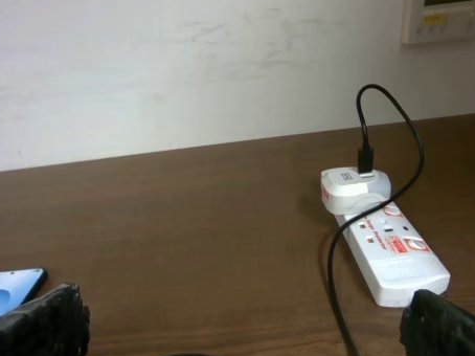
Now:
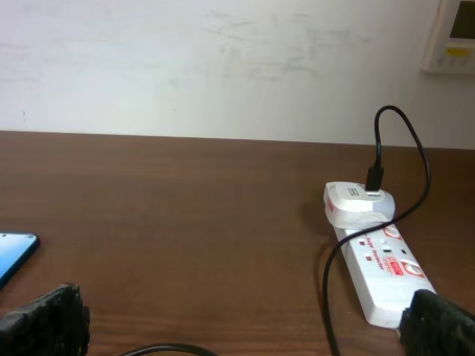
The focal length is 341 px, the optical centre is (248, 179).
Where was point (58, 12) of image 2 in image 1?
[34, 47]
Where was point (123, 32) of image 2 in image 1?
[100, 56]
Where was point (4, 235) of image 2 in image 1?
[12, 272]
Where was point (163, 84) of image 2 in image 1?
[148, 100]
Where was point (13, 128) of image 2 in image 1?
[10, 167]
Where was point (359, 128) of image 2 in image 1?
[346, 111]
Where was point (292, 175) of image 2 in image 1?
[287, 169]
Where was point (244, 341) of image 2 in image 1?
[255, 342]
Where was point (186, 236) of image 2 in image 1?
[188, 246]
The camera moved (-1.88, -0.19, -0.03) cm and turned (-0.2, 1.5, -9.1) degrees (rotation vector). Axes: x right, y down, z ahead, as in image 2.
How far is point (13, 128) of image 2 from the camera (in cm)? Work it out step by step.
Same point in image 1: (10, 167)
Lens distortion: small
With the camera's turn undone = (10, 167) rotated by (0.2, -1.5, 9.1) degrees = (2, 127)
Shift in x = 2 − 13 = -11 px
Pixels from centre = 2 − 248 = -246 px
Depth = (focal length × move right − pixels from centre × move ahead) ÷ shift = (341 × (-1.88) − (-246) × (-0.03)) ÷ (-11) = (-641.08 − 7.38) ÷ (-11) = -648.46 ÷ (-11) = 59.0 cm
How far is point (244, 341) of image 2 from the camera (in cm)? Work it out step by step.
Same point in image 1: (255, 342)
Lens distortion: small
With the camera's turn undone = (255, 342) rotated by (0.2, -1.5, 9.1) degrees = (220, 339)
Shift in x = 220 − 244 = -24 px
Pixels from centre = 220 − 248 = -28 px
Depth = (focal length × move right − pixels from centre × move ahead) ÷ shift = (341 × (-1.88) − (-28) × (-0.03)) ÷ (-24) = (-641.08 − 0.84) ÷ (-24) = -641.92 ÷ (-24) = 26.7 cm
